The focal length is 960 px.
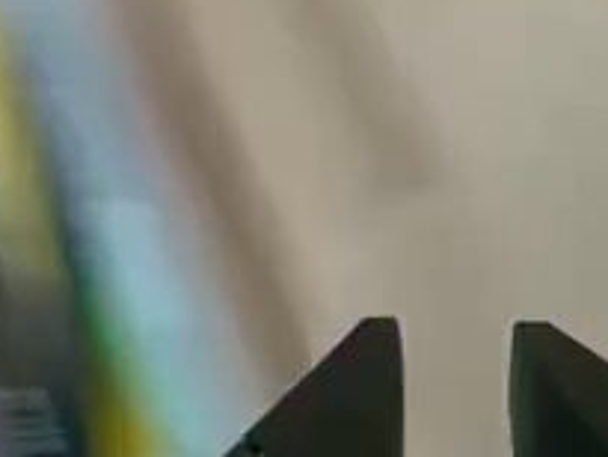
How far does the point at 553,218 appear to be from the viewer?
0.175m

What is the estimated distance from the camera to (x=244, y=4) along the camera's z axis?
0.197 m

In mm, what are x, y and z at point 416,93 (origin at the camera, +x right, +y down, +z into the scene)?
(22, -26, 183)

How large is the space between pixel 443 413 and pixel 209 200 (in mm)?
69

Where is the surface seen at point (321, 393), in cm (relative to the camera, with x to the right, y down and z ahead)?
(0.2, 1.4, 8.5)

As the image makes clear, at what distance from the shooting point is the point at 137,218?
227 millimetres

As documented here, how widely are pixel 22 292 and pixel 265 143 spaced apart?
9.7cm

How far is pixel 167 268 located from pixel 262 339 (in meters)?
0.029

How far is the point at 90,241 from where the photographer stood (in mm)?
238

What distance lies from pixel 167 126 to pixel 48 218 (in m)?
0.049

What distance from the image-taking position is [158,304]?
231 millimetres

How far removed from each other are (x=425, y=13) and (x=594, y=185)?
45 millimetres

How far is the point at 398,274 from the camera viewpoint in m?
0.196

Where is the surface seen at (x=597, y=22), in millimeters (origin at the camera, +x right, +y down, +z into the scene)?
(51, -35, 161)

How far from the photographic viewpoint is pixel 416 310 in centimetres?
19.6

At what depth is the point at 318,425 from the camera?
7.8 centimetres

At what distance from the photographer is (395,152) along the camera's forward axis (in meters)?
0.190
